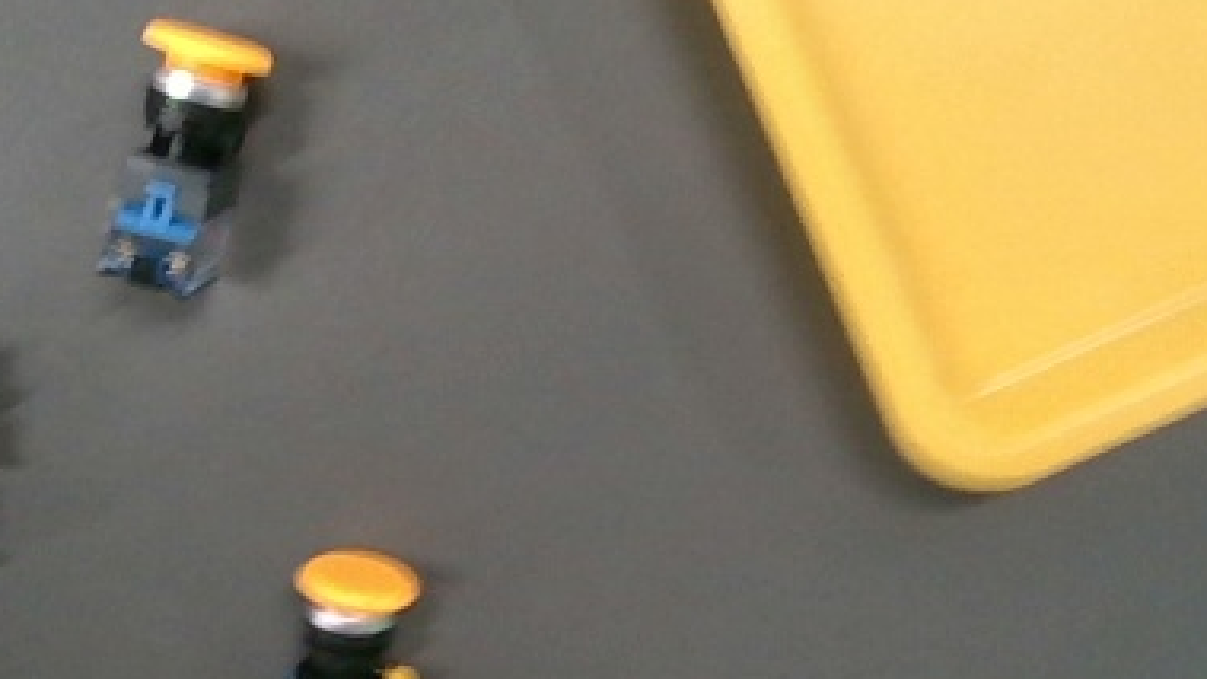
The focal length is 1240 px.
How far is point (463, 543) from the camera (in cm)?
42.8
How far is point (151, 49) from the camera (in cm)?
39.8
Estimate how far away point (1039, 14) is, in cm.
39.0
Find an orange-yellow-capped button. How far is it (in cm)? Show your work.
Position in the image: (371, 584)
Edge pixels: (298, 573), (418, 590)
Apparent size = √((418 − 298)² + (590 − 573)²) = 121 px
Real size ≈ 4.0 cm
Distance from the camera = focal length × real size ÷ apparent size = 1240 × 4.0 ÷ 121 = 41.0 cm
